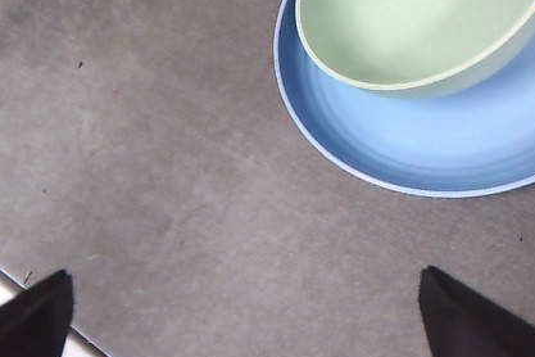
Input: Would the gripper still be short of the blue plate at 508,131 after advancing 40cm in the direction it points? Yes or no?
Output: No
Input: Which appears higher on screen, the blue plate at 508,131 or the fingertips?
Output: The blue plate at 508,131
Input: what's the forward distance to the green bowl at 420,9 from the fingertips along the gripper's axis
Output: 24.0cm
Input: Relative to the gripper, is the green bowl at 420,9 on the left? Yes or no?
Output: No
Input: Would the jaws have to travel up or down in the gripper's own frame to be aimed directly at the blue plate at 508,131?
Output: Down
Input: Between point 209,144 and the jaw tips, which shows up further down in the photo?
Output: The jaw tips
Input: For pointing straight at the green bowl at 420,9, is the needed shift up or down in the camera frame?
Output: Up
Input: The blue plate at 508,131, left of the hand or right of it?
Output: Right
